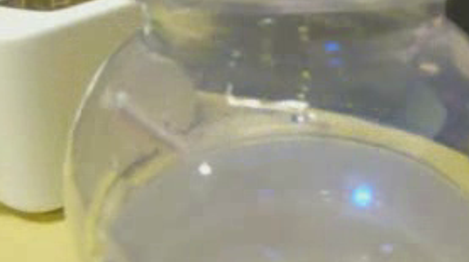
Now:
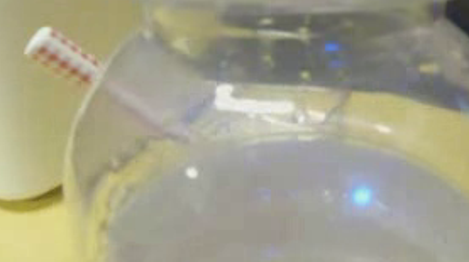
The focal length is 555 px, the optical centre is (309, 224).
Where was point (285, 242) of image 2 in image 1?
moved
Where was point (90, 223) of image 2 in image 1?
moved
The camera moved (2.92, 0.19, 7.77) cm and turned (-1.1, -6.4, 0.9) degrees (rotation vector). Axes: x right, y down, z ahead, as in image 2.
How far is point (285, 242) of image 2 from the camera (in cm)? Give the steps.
In image 1: it moved, so can't triangulate
Estimated depth ≈ 5.8 cm
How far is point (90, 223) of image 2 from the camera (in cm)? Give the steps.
In image 1: it moved, so can't triangulate
Estimated depth ≈ 6.5 cm
